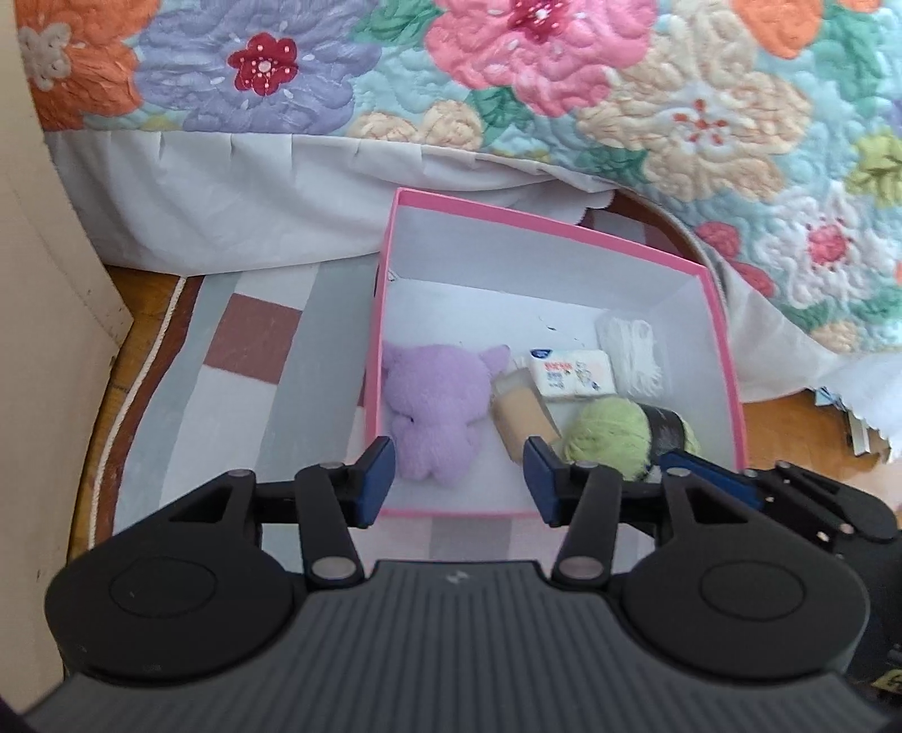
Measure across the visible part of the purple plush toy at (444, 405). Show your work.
Physical span: about 10.1 cm
Opposite edges: (442, 483), (446, 345)
Span in the image = sqrt((446 - 442)^2 + (483 - 345)^2) = 138 px
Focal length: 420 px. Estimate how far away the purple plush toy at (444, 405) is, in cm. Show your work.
Distance = focal length * physical span / span in the image = 420 * 10.1 / 138 = 30.7 cm
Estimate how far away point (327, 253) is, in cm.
34.9
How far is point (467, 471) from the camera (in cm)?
31.7
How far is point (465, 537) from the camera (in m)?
0.30
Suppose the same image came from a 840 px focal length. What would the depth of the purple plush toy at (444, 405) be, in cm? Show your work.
Distance = focal length * physical span / span in the image = 840 * 10.1 / 138 = 61.5 cm
